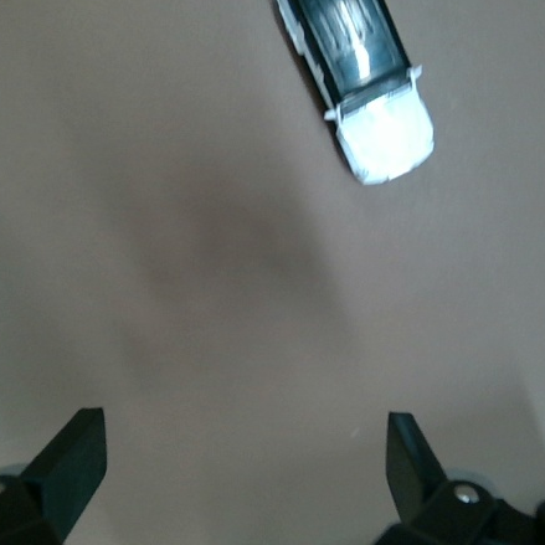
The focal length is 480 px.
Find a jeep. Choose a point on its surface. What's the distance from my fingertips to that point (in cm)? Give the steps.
Where the fingertips would meet: pixel (250, 423), depth ≈ 16.4 cm
Jeep: pixel (360, 67), depth ≈ 25.7 cm
Forward = object depth − fingertip depth = 25.7 − 16.4 = 9.3 cm
Right of the fingertips ≈ 5.3 cm
Down from the fingertips ≈ -15.7 cm
Distance = √(forward² + right² + down²) = √(9.3² + 5.3² + (-15.7)²) = 19.0 cm
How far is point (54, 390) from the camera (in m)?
0.347
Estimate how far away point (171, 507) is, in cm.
36.7
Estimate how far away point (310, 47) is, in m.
0.260
